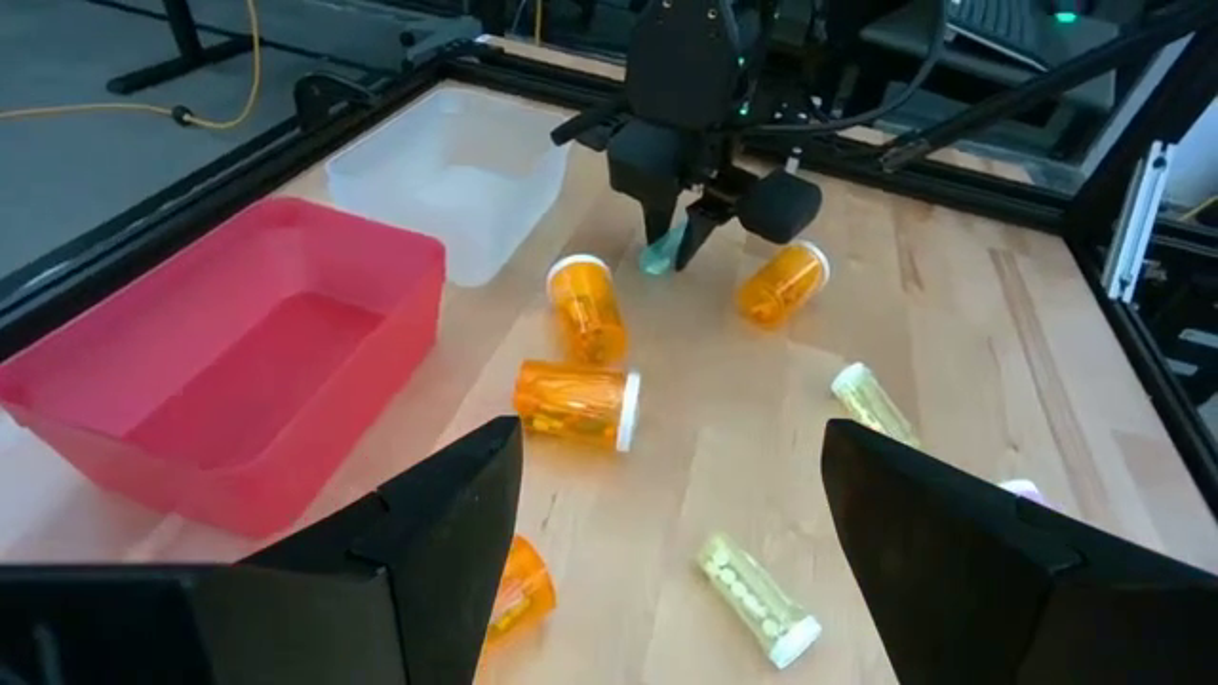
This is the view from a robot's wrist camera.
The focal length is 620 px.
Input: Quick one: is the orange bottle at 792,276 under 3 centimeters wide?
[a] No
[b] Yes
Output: [a] No
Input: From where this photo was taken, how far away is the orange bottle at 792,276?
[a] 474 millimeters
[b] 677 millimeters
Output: [a] 474 millimeters
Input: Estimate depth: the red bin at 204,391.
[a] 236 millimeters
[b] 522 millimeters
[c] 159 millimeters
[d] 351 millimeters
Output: [d] 351 millimeters
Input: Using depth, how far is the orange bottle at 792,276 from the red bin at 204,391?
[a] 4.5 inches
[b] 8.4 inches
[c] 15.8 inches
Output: [c] 15.8 inches
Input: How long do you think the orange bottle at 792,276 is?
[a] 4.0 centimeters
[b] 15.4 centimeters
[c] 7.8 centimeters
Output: [c] 7.8 centimeters
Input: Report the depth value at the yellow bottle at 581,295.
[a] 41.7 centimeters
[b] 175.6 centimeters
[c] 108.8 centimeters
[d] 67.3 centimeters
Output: [a] 41.7 centimeters
